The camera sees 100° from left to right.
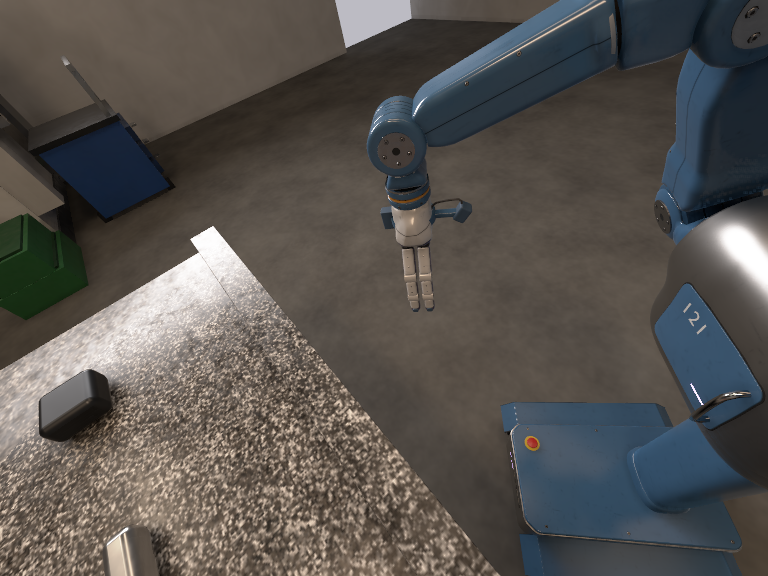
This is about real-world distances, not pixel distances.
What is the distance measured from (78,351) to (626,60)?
1.37 meters

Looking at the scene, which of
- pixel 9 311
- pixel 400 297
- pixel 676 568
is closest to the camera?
pixel 676 568

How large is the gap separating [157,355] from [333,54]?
6222mm

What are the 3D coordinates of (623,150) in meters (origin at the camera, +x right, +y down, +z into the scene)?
(1.851, -1.063, 2.472)

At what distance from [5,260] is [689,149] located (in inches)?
139.29

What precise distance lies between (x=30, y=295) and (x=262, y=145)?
2.52 meters

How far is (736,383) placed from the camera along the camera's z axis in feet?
1.16

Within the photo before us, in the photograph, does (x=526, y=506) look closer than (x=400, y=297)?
Yes

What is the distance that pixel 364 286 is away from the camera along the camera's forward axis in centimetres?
206.7

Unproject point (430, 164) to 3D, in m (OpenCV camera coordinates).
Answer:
(0.413, -1.097, 2.841)

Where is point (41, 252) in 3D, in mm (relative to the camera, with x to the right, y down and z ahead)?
(-2598, -269, 2426)

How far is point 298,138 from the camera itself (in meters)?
3.70

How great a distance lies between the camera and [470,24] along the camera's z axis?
17.474ft

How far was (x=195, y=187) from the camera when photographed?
11.100 feet

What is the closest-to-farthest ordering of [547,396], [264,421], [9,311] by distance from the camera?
[264,421] → [547,396] → [9,311]

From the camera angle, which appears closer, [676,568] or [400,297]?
[676,568]

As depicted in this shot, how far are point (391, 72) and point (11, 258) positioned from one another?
14.968 ft

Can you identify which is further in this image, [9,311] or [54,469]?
[9,311]

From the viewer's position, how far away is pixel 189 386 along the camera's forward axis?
2.639ft

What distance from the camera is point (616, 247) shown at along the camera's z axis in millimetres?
1901

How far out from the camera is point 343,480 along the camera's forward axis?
60.8cm

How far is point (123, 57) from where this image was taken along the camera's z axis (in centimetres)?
393.5

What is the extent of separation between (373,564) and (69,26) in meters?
5.71
